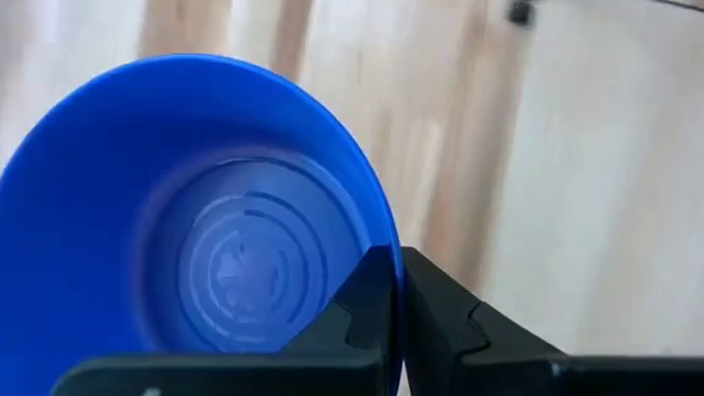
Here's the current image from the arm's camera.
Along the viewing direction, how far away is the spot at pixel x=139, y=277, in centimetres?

13.8 cm

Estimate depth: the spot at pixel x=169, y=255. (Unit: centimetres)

13.9 cm

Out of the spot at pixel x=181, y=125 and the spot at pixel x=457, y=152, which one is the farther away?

The spot at pixel x=457, y=152

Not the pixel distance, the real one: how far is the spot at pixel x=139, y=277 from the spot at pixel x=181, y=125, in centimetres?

5.4 cm

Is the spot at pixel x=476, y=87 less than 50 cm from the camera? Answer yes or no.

Yes

